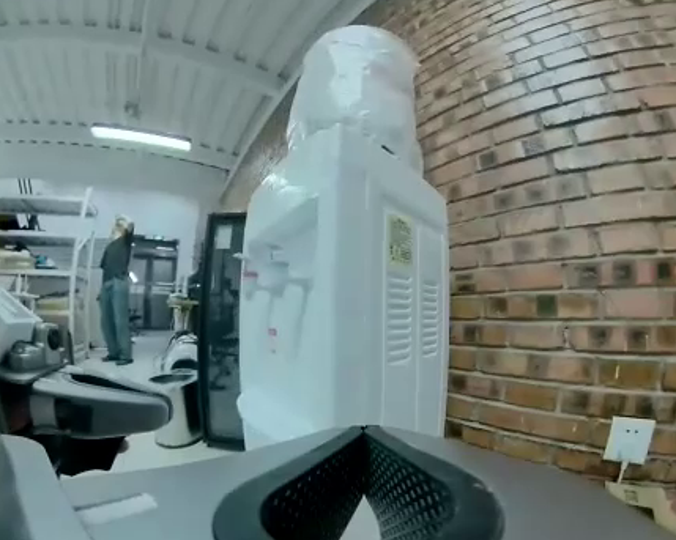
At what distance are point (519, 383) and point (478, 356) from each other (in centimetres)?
10.8

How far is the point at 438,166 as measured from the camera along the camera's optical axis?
24.27 inches

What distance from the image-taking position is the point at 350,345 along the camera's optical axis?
241 mm

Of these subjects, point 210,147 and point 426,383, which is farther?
point 210,147

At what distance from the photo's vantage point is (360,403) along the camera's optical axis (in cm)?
23.6

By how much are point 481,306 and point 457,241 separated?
0.170 meters

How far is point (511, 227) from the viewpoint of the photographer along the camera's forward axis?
44.1 cm

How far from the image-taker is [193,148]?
3.218m

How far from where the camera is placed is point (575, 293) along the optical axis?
1.041 feet

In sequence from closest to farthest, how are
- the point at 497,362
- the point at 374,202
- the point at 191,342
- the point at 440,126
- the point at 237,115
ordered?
the point at 374,202 → the point at 497,362 → the point at 440,126 → the point at 191,342 → the point at 237,115

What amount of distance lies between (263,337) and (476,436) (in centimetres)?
52.6

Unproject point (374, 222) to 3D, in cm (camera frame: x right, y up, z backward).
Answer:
(4.4, 5.9, -29.0)

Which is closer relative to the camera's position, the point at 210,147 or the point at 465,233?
the point at 465,233

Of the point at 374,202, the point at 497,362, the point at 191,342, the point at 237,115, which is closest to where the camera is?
the point at 374,202

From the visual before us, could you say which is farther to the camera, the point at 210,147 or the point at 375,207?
the point at 210,147

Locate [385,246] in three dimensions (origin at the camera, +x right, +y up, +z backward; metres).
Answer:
(0.059, 0.031, -0.299)

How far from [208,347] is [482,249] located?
1056mm

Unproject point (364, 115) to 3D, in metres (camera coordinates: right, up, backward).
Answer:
(0.039, 0.260, -0.371)

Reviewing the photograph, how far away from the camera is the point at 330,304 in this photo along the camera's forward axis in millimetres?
236

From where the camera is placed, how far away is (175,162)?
3.348 meters

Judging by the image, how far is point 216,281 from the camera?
0.984m

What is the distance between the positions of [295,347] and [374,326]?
5.20 inches
